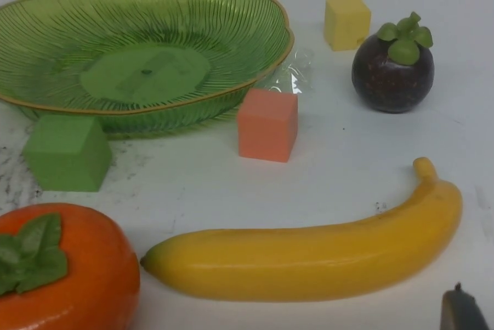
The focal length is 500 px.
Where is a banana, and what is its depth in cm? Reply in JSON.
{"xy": [336, 261], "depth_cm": 25.5}
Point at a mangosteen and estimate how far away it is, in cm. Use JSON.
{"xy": [392, 65], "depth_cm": 37.2}
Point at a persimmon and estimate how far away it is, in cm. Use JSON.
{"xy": [48, 272], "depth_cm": 20.3}
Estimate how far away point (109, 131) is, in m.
0.349
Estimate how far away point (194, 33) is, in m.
0.486
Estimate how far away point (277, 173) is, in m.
0.349
